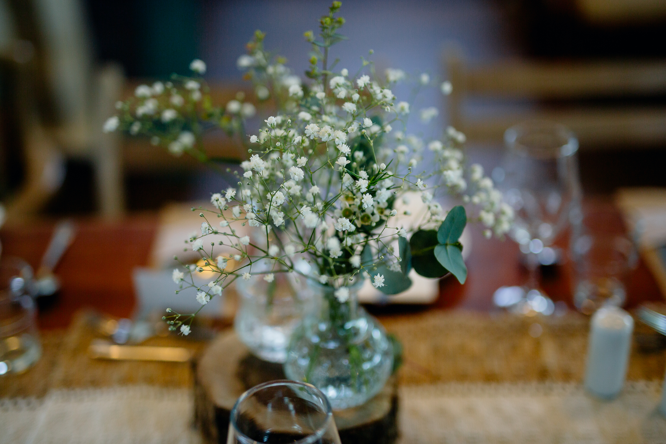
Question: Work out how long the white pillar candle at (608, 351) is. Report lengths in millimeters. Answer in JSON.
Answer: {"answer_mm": 79}

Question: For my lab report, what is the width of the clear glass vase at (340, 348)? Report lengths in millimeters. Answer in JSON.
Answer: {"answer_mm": 85}

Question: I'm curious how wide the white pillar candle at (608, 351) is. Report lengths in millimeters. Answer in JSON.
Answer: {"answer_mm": 36}

